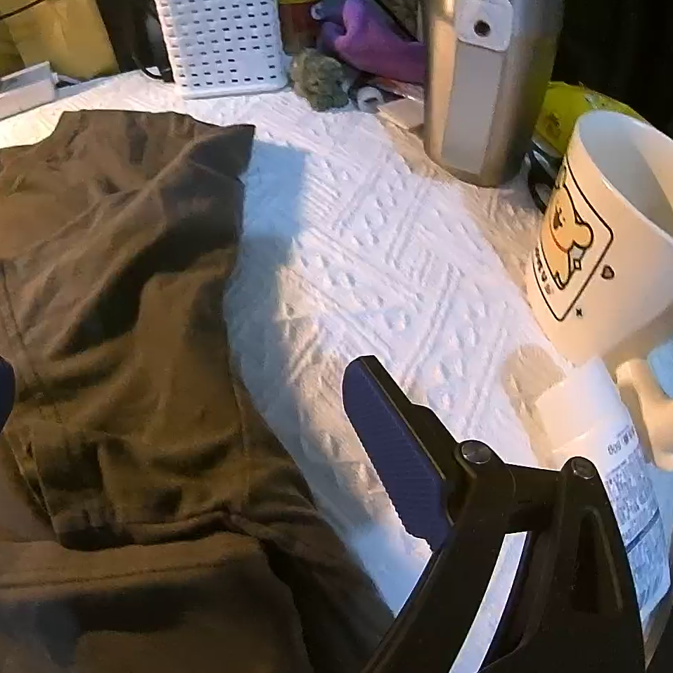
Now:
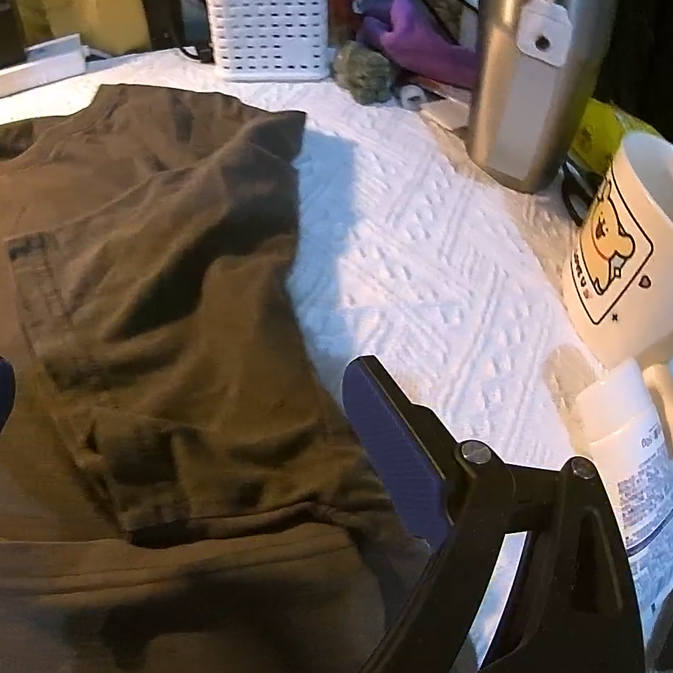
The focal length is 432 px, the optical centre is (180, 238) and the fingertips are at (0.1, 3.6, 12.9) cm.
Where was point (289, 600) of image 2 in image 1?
[205, 606]
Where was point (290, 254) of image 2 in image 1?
[227, 268]
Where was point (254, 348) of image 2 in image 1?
[182, 362]
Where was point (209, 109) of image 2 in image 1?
[163, 129]
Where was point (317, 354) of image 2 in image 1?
[248, 366]
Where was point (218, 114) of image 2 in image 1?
[171, 133]
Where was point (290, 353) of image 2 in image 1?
[215, 366]
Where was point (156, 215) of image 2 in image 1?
[100, 237]
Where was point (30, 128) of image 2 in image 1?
out of view
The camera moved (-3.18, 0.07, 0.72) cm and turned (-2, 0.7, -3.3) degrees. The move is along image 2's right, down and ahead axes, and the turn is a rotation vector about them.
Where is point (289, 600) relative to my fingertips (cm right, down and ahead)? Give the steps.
Match in image 1: (205, 606)
Lens distortion: too large to triangulate
Depth by eye ~ 8.7 cm
Right of the camera ~ 3.1 cm
Down from the camera ~ 10.2 cm
From the fingertips = (right, down, depth) - fingertips = (3.1, 10.2, 8.7) - (0.1, 3.6, 12.9) = (3.0, 6.6, -4.2) cm
Between the fingers? no
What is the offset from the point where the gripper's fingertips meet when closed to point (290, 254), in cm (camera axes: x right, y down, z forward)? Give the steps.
Match in image 1: (227, 268)
Lens distortion: small
With the camera's turn undone = (227, 268) rotated by (2, -0.7, 3.3) degrees = (220, 255)
Parallax in x = 220 - 290 = -70 px
Pixels from centre = 220 - 180 = 40 px
Depth = (focal length * move right - pixels from centre * move ahead) / parallax = (432 * (-3.18) - 40 * 0.72) / (-70) = (-1373.76 - 28.8) / (-70) = -1402.56 / (-70) = 20.0 cm
Right of the camera = (x - centre x) * depth / focal length = (290 - 180) * 20.0 / 432 = 5.1 cm
Down from the camera = (y - centre y) * depth / focal length = (254 - 238) * 20.0 / 432 = 0.7 cm
From the fingertips = (right, down, depth) - fingertips = (5.1, 0.7, 20.0) - (0.1, 3.6, 12.9) = (5.0, -2.9, 7.1) cm
Between the fingers? no
